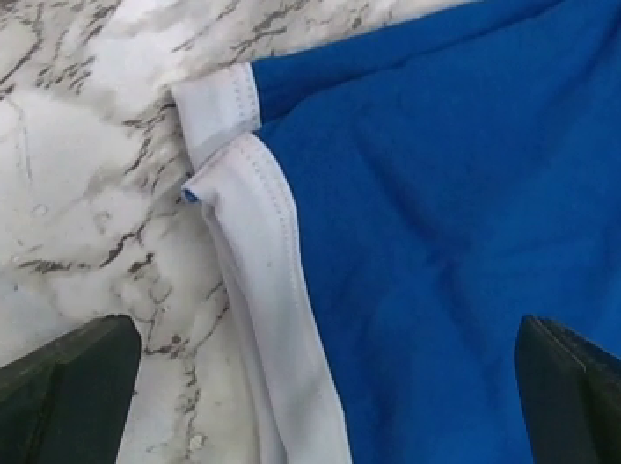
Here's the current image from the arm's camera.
Q: is pixel (498, 206) further away than 0.4 metres from cam
(A) Yes
(B) No
A: (B)
Q: Tell which is farther away: pixel (595, 308) or pixel (36, 238).
(A) pixel (36, 238)
(B) pixel (595, 308)
A: (B)
Q: Give the depth of pixel (104, 150) relative to the camera.
(A) 0.360 metres
(B) 0.240 metres
(C) 0.161 metres
(D) 0.538 metres
A: (C)
Q: What distance is pixel (403, 377) from the camera at?
(A) 0.103 metres
(B) 0.377 metres
(C) 0.723 metres
(D) 0.197 metres
A: (D)
Q: How distant is pixel (104, 150) from pixel (498, 206)?
(A) 0.176 metres
(B) 0.108 metres
A: (B)
Q: So how far away from us is pixel (414, 287) in this picture?
(A) 0.192 metres
(B) 0.279 metres
A: (A)
